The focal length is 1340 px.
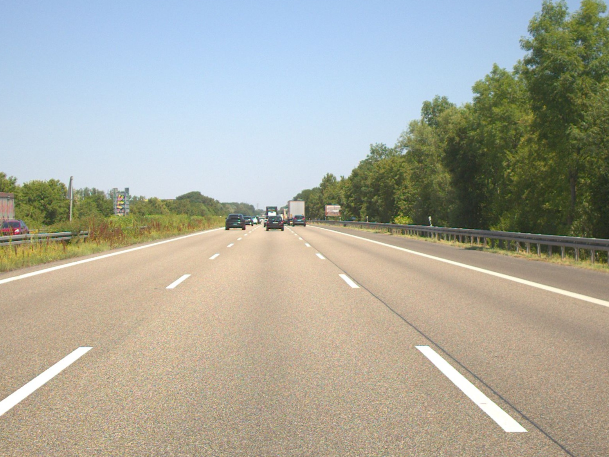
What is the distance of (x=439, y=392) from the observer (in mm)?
11230

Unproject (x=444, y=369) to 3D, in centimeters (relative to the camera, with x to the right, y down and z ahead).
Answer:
(135, 135, 1290)

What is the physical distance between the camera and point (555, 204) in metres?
61.2

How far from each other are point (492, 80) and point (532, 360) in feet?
196

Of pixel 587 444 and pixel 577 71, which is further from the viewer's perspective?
pixel 577 71

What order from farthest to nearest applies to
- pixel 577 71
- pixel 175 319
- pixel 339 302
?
pixel 577 71 > pixel 339 302 > pixel 175 319

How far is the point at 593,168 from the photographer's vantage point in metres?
52.4

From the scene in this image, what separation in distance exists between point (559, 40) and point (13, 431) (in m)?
45.1

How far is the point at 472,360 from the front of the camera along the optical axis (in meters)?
13.8

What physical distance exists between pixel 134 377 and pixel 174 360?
4.63 ft

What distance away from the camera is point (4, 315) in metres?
19.7

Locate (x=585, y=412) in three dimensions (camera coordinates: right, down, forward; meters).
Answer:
(2.15, 1.40, 10.30)

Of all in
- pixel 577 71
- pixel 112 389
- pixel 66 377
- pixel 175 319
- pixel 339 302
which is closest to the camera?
pixel 112 389

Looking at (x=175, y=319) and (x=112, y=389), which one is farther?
(x=175, y=319)

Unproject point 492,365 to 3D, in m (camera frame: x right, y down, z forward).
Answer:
(1.86, 1.34, 13.26)

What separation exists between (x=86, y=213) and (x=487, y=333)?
44.4 m

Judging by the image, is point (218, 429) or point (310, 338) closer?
point (218, 429)

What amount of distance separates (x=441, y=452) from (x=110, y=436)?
2.25 meters

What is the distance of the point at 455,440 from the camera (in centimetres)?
893

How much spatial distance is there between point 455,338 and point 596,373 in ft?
12.0

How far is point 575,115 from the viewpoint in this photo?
2096 inches

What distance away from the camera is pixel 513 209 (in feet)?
241

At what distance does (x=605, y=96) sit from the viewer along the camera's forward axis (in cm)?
4823
